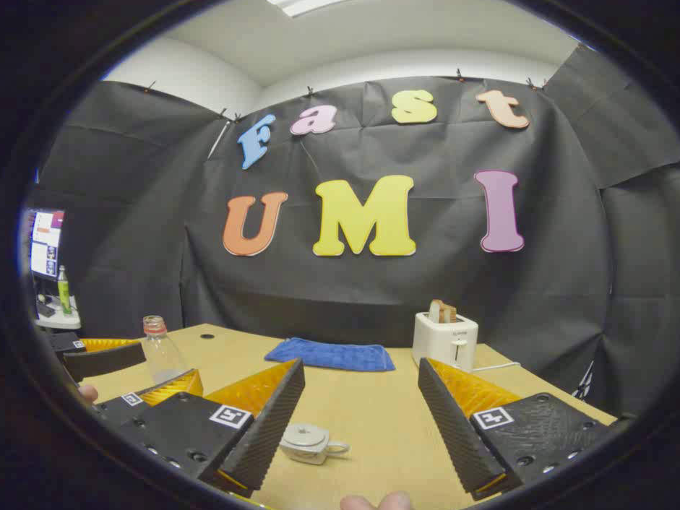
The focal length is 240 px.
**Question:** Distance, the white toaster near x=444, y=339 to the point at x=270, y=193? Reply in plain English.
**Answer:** My estimate is 0.922 meters.

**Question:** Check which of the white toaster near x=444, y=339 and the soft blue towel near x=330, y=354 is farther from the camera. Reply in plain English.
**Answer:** The soft blue towel is farther.

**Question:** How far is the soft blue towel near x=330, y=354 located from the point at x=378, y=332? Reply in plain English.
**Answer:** Best guess: 0.192 meters.

